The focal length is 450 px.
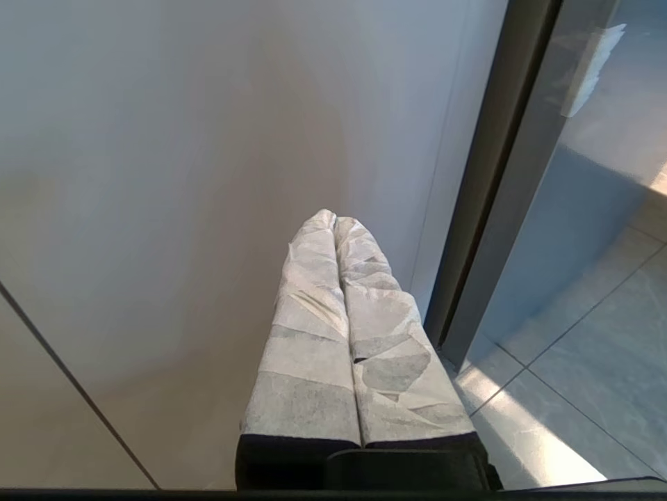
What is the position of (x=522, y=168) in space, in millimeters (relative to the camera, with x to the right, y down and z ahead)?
(238, -105, 599)

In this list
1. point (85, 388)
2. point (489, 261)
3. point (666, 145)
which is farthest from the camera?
point (666, 145)

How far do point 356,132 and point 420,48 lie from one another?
9.4cm

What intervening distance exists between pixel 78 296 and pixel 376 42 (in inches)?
12.27

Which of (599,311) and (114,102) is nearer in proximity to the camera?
(114,102)

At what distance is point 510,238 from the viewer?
2.167ft

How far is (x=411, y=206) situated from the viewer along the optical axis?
0.583 metres

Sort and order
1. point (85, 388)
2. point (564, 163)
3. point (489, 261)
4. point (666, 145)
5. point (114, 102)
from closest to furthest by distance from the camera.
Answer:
1. point (114, 102)
2. point (85, 388)
3. point (564, 163)
4. point (489, 261)
5. point (666, 145)

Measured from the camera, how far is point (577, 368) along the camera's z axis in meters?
0.976

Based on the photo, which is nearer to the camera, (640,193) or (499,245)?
(499,245)

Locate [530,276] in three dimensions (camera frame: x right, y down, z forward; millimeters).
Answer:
(342, 46, 827)

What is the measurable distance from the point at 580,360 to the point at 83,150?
1.024 m

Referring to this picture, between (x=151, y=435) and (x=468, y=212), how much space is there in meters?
0.525

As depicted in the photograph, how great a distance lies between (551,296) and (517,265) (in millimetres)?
369

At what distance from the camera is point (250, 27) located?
11.70 inches

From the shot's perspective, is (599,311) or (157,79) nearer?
(157,79)

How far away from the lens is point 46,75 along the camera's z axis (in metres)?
0.232

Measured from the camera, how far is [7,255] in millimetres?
270

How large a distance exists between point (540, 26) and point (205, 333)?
0.475 metres

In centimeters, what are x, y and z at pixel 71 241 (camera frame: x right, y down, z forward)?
(-17.8, -0.7, 29.4)

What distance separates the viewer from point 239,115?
1.084 ft

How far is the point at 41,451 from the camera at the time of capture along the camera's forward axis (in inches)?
15.47

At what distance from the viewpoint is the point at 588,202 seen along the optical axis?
30.71 inches
